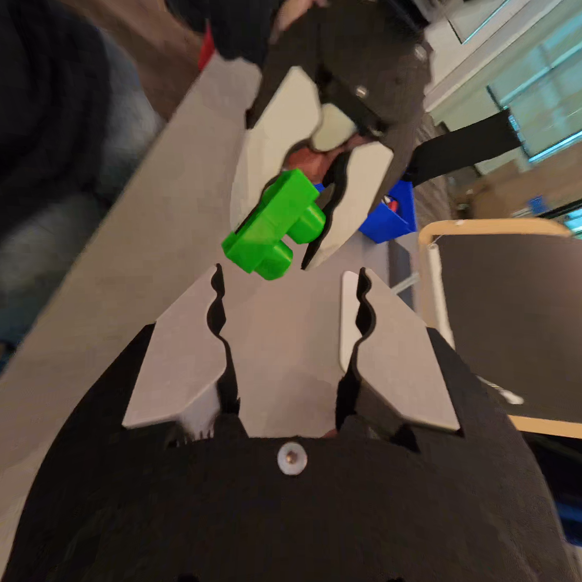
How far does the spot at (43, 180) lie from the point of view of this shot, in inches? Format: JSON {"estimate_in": 11.0}
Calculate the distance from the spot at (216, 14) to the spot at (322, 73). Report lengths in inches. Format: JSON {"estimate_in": 6.0}
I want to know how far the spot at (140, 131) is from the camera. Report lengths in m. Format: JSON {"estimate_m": 0.385}
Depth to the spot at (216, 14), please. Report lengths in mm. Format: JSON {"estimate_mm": 208}
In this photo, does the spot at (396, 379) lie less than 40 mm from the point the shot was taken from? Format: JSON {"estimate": false}
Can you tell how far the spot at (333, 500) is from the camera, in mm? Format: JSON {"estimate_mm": 44}
